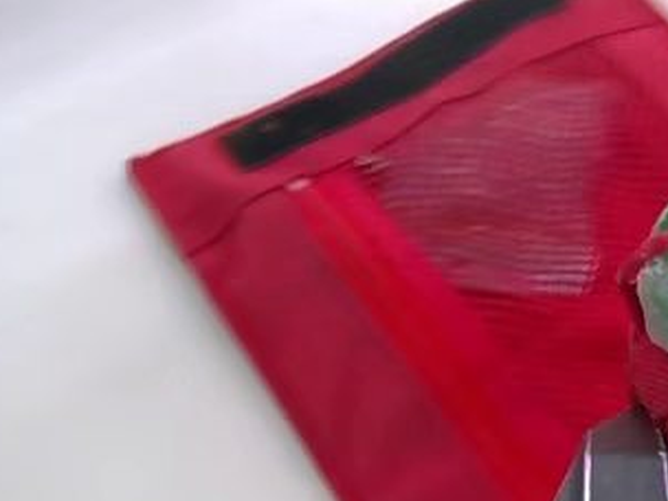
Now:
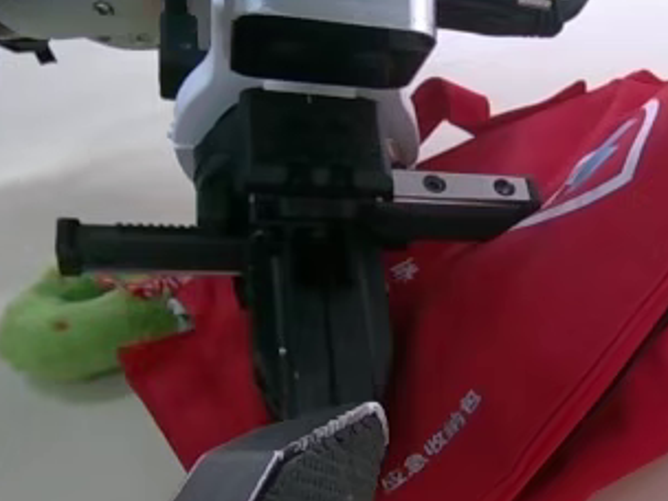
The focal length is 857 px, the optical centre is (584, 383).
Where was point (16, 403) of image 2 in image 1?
out of view
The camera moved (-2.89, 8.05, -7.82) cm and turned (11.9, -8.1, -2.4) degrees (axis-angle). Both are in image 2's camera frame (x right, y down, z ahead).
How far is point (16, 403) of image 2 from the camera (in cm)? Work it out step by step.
Match in image 1: out of view, so can't triangulate
Estimated depth: about 27.2 cm
